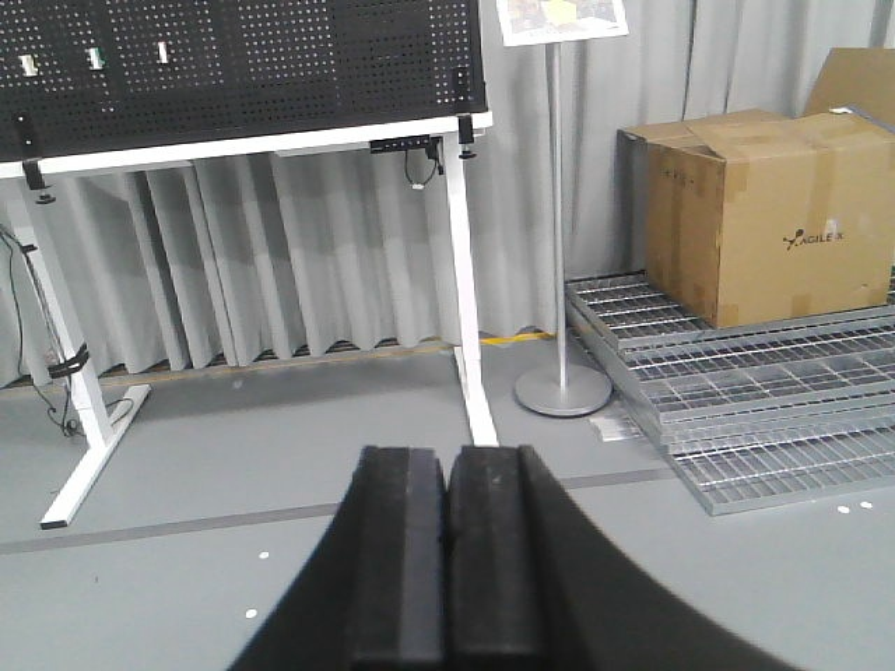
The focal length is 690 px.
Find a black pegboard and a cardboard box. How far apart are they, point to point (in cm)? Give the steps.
Black pegboard: pixel (259, 66), depth: about 136.7 cm
Cardboard box: pixel (772, 224), depth: about 171.7 cm
Difference in the image plane: about 120.0 cm
Depth difference = 171.7 - 136.7 = 35.0 cm
Straight-line distance = sqrt(difference in the image plane^2 + depth difference^2) = sqrt(120.0^2 + 35.0^2) = 125.0 cm
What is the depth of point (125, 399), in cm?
213.7
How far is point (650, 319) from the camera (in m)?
1.974
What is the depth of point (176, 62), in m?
1.349
